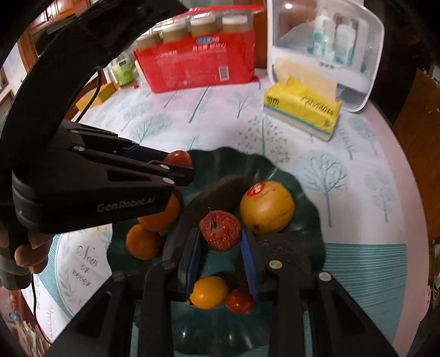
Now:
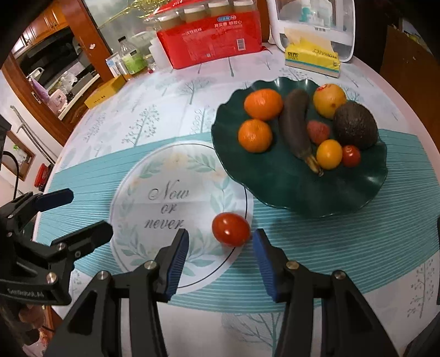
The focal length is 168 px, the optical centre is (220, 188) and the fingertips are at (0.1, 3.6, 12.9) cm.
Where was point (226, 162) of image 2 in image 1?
[111, 261]
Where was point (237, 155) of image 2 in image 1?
[123, 255]
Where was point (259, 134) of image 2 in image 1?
[139, 247]
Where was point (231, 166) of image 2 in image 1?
[116, 265]
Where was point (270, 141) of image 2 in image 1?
[153, 254]
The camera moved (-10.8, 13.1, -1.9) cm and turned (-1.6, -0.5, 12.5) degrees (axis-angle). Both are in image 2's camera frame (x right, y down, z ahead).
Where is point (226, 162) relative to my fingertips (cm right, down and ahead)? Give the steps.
Match in image 1: (111, 261)
Lens distortion: too large to triangulate
Estimated depth ~ 17.3 cm
Right of the camera = (x - centre x) * depth / focal length = (226 - 220) * 17.3 / 168 = 0.6 cm
Down from the camera = (y - centre y) * depth / focal length = (162 - 188) * 17.3 / 168 = -2.7 cm
Offset = (right, down, depth) - fingertips = (0.6, -2.7, 17.3) - (0.1, 3.6, 12.9) = (0.5, -6.3, 4.4) cm
Between the fingers? no
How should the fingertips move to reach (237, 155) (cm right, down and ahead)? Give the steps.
Match in image 1: (123, 255)
Lens distortion: too large to triangulate
Estimated depth ~ 18.5 cm
Right of the camera ~ 1.9 cm
Down from the camera ~ -3.8 cm
Offset = (right, down, depth) - fingertips = (1.9, -3.8, 18.5) - (0.1, 3.6, 12.9) = (1.8, -7.4, 5.6) cm
Between the fingers? no
